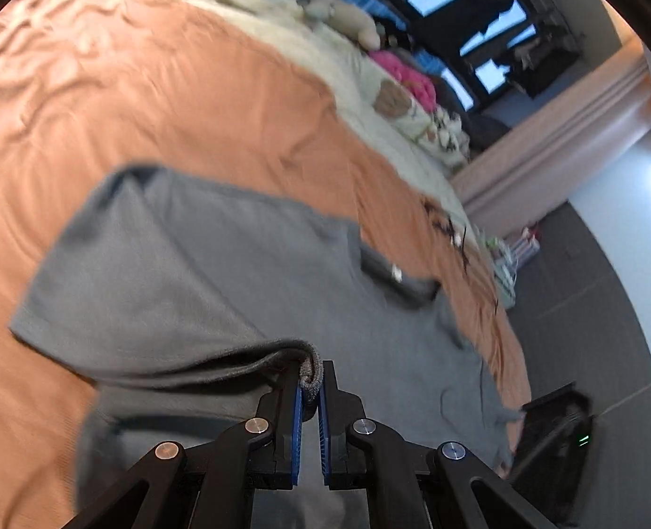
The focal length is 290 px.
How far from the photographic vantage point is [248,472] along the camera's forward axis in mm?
56

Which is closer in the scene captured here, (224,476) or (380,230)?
(224,476)

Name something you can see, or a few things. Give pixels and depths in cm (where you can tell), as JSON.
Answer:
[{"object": "black box", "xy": [555, 443]}, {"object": "orange bedspread", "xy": [126, 122], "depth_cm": 20.7}, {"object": "cream blanket", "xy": [315, 47], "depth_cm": 61.1}, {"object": "pink cloth", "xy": [409, 75], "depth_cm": 121.3}, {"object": "plush toy", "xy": [348, 19]}]

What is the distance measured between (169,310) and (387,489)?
163mm

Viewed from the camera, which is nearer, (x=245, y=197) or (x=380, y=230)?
(x=245, y=197)

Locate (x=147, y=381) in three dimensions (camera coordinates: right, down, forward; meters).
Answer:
(-0.099, 0.063, 0.130)

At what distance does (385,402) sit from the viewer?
0.879 ft

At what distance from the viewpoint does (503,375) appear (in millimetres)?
545

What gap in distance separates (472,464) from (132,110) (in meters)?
0.347

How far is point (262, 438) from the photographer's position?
0.066m

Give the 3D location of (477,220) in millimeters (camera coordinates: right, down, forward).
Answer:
(905, -278, 1549)

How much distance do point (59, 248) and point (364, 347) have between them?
28.5cm

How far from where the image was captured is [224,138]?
27.9 centimetres

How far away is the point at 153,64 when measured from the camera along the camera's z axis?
0.280 m

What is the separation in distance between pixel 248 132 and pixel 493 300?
763 mm

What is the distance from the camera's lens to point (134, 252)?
6.70 inches

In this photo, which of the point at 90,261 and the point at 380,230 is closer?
the point at 90,261

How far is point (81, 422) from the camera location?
9.8 cm
